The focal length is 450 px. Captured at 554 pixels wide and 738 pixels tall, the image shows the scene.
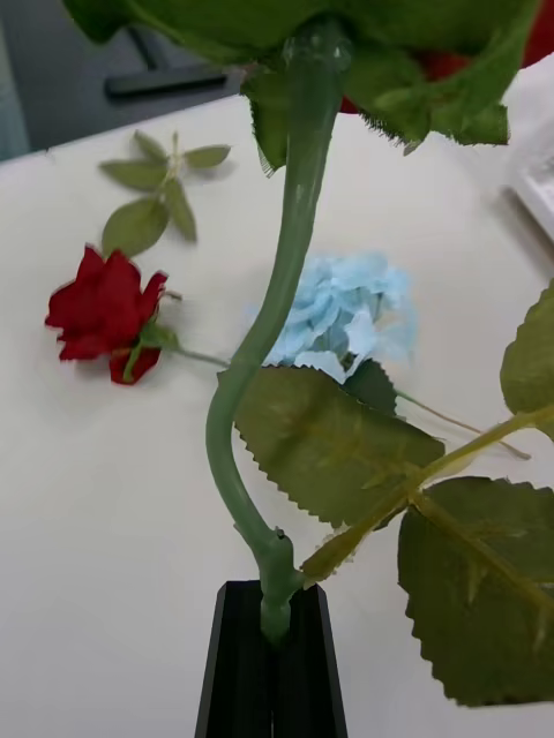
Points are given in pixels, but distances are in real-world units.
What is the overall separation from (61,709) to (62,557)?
9.0 cm

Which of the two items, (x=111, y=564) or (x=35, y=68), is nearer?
(x=111, y=564)

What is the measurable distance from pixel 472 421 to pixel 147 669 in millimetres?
352

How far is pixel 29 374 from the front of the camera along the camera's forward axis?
334 millimetres

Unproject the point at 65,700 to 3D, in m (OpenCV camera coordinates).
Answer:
(-0.132, 0.210, 0.283)

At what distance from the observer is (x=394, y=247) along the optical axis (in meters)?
0.485

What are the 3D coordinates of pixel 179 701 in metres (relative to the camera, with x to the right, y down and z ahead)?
(-0.064, 0.225, 0.301)

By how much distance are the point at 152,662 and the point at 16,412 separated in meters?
0.198

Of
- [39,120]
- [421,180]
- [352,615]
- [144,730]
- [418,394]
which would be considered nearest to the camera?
[144,730]

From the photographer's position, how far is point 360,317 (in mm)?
312

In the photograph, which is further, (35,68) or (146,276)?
(35,68)

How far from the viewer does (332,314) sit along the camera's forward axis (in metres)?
0.331

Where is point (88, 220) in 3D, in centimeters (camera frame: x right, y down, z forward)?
(-15.9, -12.7, 38.4)

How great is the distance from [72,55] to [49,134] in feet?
0.968

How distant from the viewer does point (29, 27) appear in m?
1.304

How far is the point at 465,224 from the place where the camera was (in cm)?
53.1

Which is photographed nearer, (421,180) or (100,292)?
(100,292)

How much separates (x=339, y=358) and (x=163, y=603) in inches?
8.41

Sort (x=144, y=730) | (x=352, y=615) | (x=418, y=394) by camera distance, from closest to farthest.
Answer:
(x=144, y=730) < (x=352, y=615) < (x=418, y=394)

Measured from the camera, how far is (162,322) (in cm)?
37.8

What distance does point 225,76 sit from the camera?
1.493 m

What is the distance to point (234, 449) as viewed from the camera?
1.197ft

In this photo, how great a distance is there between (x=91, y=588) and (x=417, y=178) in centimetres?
52.6
